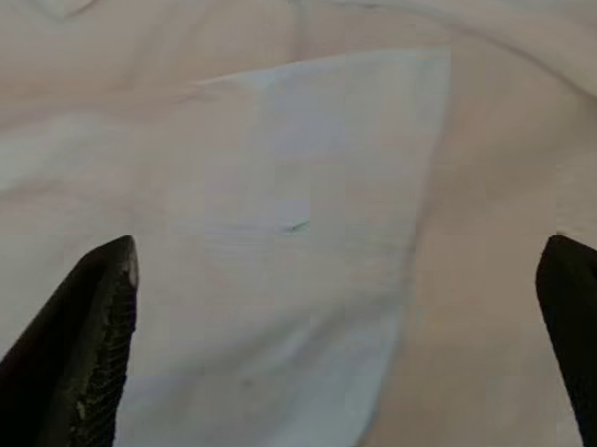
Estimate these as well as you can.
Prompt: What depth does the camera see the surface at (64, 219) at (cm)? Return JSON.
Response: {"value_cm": 27.2}

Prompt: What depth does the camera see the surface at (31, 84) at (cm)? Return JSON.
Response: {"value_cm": 31.1}

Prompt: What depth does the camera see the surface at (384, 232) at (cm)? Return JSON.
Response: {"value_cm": 25.7}

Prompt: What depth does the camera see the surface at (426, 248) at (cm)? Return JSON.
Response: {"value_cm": 26.0}

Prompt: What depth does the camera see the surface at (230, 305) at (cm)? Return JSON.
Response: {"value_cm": 23.8}

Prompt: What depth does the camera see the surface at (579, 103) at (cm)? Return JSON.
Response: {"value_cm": 26.7}

